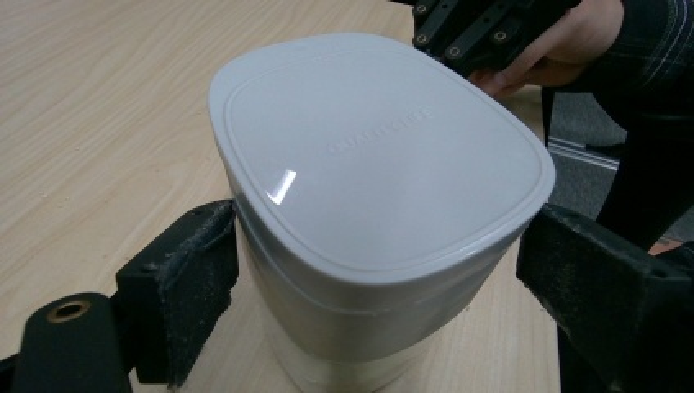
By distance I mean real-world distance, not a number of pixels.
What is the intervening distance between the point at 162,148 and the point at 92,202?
0.054m

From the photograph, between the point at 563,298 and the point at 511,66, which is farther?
the point at 511,66

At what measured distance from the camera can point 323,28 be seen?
364mm

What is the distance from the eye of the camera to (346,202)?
0.224 feet

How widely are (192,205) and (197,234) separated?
0.147 metres

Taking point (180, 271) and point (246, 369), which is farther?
point (246, 369)

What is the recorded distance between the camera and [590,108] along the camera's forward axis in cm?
147.3

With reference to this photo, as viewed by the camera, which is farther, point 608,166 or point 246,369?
point 608,166

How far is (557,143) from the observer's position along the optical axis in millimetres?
1287

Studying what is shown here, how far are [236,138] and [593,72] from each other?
0.257 m

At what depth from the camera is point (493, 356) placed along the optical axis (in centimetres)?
16.7

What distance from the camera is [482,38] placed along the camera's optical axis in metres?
0.180

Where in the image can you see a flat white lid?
(380, 148)

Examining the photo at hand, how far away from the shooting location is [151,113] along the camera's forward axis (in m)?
0.257

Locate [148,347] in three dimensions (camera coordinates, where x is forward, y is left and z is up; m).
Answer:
(0.063, 0.035, -0.027)

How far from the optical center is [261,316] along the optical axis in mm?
167

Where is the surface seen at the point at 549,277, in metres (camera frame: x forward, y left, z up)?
(0.082, -0.047, -0.019)
